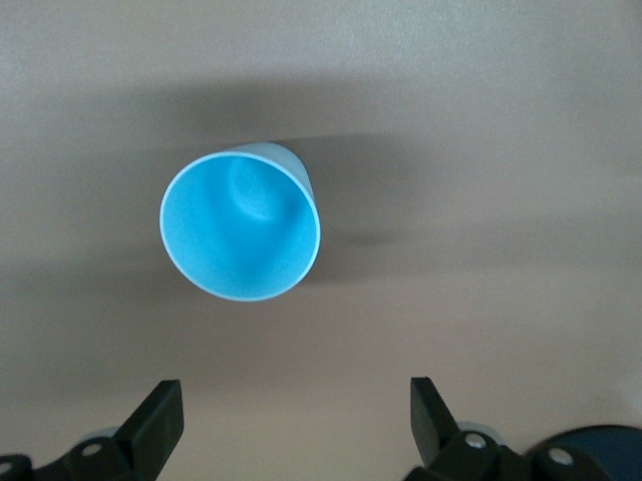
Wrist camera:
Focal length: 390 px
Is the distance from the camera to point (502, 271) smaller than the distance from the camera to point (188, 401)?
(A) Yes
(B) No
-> A
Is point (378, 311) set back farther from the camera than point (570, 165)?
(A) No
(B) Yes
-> B
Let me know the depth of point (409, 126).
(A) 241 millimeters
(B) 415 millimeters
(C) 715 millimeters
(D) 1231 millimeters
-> A
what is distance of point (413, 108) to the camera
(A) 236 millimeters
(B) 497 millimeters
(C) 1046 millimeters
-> A
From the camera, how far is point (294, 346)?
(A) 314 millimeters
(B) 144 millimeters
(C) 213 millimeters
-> A
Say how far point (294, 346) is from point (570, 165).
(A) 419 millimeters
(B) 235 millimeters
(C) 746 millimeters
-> B
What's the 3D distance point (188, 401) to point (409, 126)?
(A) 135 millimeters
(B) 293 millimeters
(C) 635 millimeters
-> B
